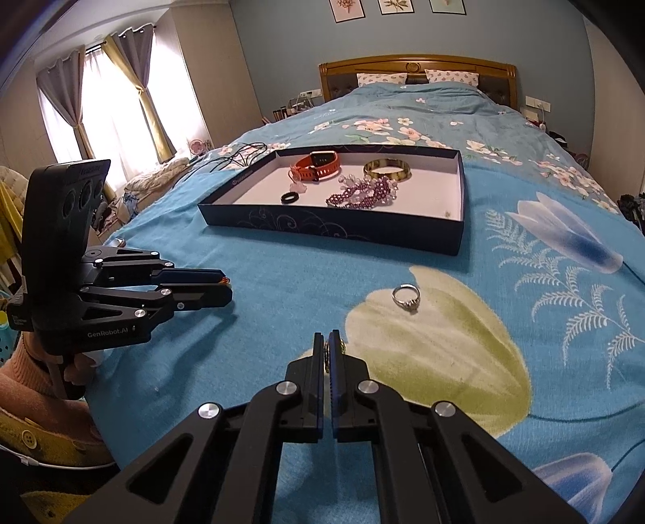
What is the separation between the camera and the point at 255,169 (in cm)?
35.3

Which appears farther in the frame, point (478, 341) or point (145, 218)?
point (145, 218)

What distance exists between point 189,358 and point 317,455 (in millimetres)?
113

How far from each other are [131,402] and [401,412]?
0.634 feet

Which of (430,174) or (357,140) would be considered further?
(357,140)

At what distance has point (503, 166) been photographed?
44.7 cm

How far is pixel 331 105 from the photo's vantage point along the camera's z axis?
141.3 centimetres

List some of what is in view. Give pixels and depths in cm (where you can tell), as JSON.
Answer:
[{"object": "silver ring", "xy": [407, 297]}, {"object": "navy tray", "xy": [335, 231], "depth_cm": 21.2}]

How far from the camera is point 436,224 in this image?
16.2 cm

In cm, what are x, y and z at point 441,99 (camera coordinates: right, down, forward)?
(78.1, -119.0, 118.3)

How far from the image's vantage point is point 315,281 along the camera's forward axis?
0.18m

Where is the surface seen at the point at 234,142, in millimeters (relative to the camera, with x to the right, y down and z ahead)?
(-499, -770, 1174)

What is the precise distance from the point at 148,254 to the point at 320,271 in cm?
14.8

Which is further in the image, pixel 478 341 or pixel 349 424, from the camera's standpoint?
pixel 478 341

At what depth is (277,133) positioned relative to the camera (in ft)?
3.51

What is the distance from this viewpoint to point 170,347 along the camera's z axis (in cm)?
16.4

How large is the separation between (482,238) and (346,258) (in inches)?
4.79

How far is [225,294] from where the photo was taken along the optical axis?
0.17m
